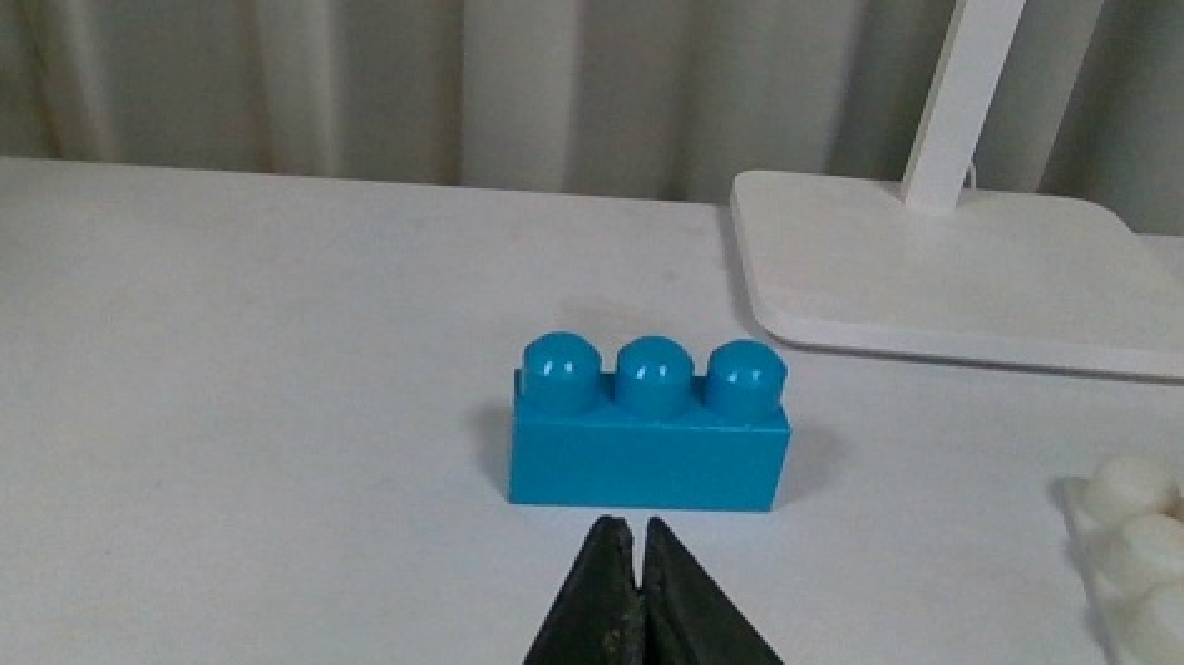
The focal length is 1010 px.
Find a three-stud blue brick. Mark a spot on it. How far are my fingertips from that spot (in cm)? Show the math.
Where the fingertips would meet: pixel (625, 550), depth ≈ 10.2 cm
Three-stud blue brick: pixel (650, 435), depth ≈ 34.4 cm
Ahead = object depth − fingertip depth = 34.4 − 10.2 = 24.2 cm
Right of the fingertips ≈ 3.3 cm
Down from the fingertips ≈ 0.5 cm
Distance = √(ahead² + right² + down²) = √(24.2² + 3.3² + 0.5²) = 24.4 cm
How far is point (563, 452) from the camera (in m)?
0.348
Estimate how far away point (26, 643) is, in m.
0.301
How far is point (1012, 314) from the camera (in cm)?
46.6
